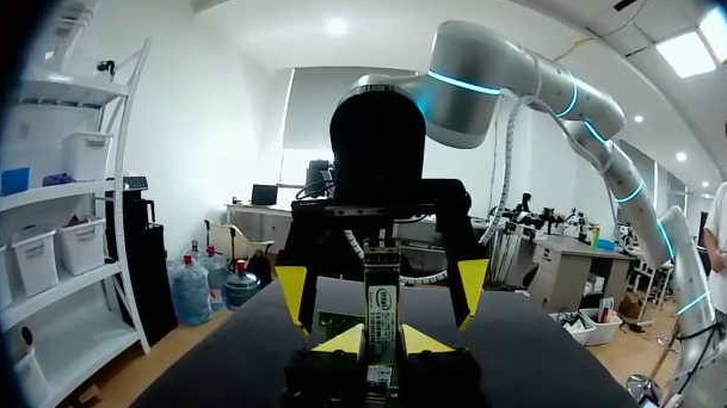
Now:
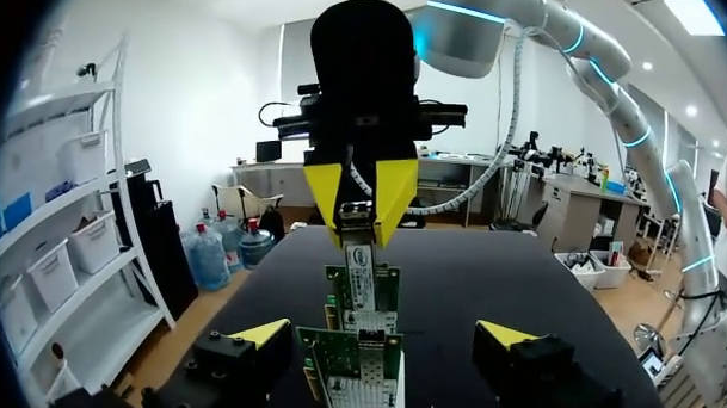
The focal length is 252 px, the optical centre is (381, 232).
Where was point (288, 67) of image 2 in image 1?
[293, 111]
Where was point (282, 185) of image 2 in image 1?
[273, 231]
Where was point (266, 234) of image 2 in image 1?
[253, 278]
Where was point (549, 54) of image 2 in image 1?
[544, 116]
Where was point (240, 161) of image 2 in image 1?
[235, 200]
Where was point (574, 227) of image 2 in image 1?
[564, 287]
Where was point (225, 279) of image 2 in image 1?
[206, 315]
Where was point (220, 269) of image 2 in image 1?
[202, 304]
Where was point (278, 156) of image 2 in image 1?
[273, 202]
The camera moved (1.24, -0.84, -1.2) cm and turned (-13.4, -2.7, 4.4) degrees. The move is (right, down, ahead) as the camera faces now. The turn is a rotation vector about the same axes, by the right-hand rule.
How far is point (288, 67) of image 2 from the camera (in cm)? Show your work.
In image 1: (293, 111)
Lens distortion: too large to triangulate
Depth ≈ 251.7 cm
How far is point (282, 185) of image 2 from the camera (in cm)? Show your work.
In image 1: (273, 231)
Lens distortion: too large to triangulate
Depth ≈ 314.2 cm
